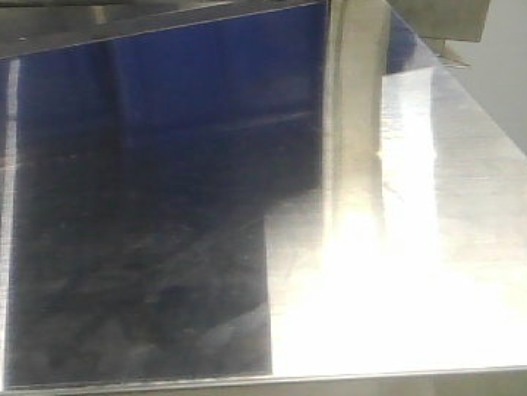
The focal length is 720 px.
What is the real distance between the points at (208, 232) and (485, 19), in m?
0.600
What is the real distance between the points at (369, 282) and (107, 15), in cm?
53.7
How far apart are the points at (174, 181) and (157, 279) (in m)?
0.093
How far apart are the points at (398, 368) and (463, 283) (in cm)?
6.1
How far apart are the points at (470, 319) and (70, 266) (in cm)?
17.5
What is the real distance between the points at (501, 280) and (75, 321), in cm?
18.2
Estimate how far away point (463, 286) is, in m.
0.308
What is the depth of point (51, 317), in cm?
29.4
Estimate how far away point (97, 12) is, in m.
0.766
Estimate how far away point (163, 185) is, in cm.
39.8
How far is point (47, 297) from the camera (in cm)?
30.6
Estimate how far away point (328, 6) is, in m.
0.797
